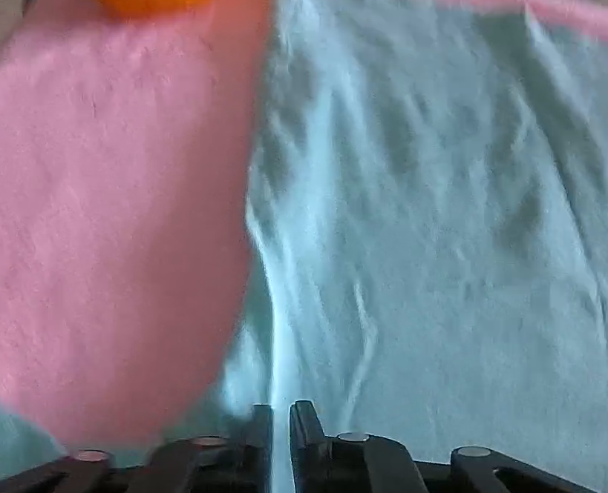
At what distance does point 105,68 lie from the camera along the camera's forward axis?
0.263m

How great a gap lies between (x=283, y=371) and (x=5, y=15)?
1.169 m

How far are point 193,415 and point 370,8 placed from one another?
25.9 centimetres

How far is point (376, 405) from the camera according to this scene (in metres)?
0.173

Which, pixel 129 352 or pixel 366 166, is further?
pixel 366 166

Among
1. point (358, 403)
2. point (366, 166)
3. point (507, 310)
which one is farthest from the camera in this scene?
point (366, 166)

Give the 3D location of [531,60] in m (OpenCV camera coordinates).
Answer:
(0.138, -0.113, 0.300)

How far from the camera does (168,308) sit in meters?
0.189

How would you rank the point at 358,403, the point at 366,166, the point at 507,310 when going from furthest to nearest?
the point at 366,166 > the point at 507,310 > the point at 358,403

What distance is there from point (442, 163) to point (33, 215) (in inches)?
6.96

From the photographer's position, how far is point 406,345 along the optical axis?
0.615ft

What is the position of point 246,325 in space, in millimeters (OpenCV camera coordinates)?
(-19, 26, 179)

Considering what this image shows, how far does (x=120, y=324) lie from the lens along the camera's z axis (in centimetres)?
18.3

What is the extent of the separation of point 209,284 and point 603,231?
0.582ft

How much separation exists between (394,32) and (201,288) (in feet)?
0.642

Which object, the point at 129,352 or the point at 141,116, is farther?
the point at 141,116

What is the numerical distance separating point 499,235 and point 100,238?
160 millimetres

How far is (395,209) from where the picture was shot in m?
0.222

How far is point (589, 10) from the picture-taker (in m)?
0.357

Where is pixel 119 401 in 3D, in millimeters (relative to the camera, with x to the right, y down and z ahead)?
(-59, 50, 167)

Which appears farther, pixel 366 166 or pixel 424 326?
pixel 366 166

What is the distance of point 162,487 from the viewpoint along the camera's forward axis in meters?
0.080

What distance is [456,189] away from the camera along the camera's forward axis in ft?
0.763
